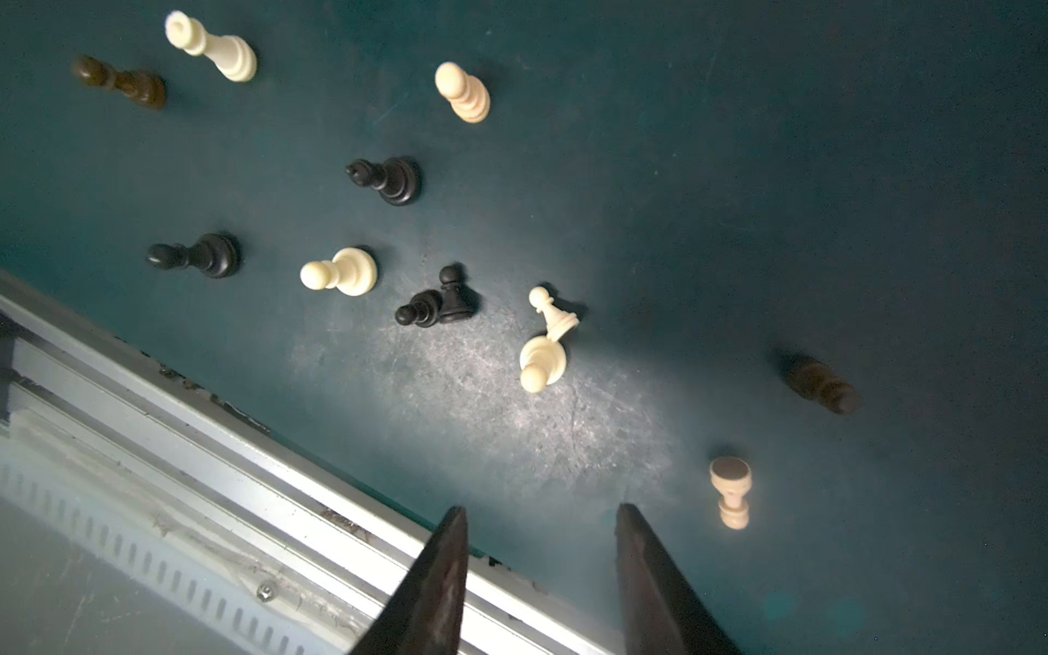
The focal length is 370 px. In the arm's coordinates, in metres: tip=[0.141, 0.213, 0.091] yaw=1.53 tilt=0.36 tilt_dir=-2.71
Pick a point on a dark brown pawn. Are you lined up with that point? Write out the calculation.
Dark brown pawn: pixel (813, 378)
Where the gripper would land: (561, 407)
Error right in the picture ≈ 0.102 m
Error up in the picture ≈ 0.022 m
Picture right, in the arm's axes = (cos(yaw), sin(yaw)) = (cos(1.53), sin(1.53)) = (0.041, 0.999)
Picture up, in the arm's axes = (-sin(yaw), cos(yaw)) = (-0.999, 0.041)
Move = error right · picture right + error up · picture up = 0.102 · (0.041, 0.999) + 0.022 · (-0.999, 0.041) = (-0.018, 0.103) m
Goal = tip + move = (0.141, 0.213) + (-0.018, 0.103) = (0.123, 0.316) m
Length of the move = √((-0.018)² + 0.103²) = 0.105 m
Lined up (within 0.02 m)? 0.105 ≥ 0.02, so no
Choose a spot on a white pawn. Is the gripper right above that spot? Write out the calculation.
White pawn: pixel (347, 274)
Where the gripper would land: (561, 407)
Error right in the picture ≈ -0.099 m
Error up in the picture ≈ 0.060 m
Picture right, in the arm's axes = (cos(yaw), sin(yaw)) = (cos(1.53), sin(1.53)) = (0.041, 0.999)
Picture up, in the arm's axes = (-sin(yaw), cos(yaw)) = (-0.999, 0.041)
Move = error right · picture right + error up · picture up = -0.099 · (0.041, 0.999) + 0.060 · (-0.999, 0.041) = (-0.064, -0.096) m
Goal = tip + move = (0.141, 0.213) + (-0.064, -0.096) = (0.077, 0.117) m
Length of the move = √((-0.064)² + (-0.096)²) = 0.115 m
Lined up (within 0.02 m)? 0.115 ≥ 0.02, so no
